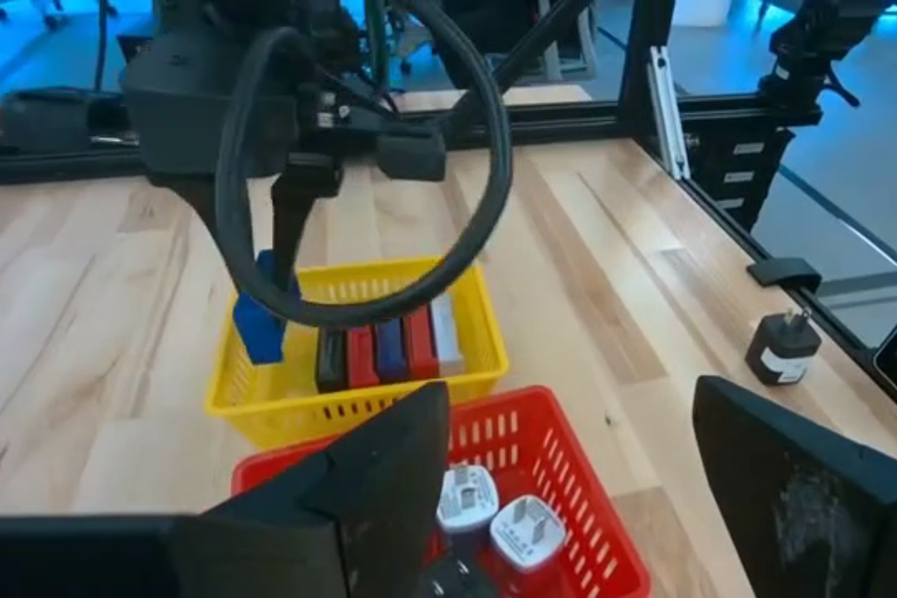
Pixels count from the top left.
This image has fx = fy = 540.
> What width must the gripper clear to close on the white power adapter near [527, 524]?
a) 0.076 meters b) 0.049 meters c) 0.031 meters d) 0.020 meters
c
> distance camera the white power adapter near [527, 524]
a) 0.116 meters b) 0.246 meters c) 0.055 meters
b
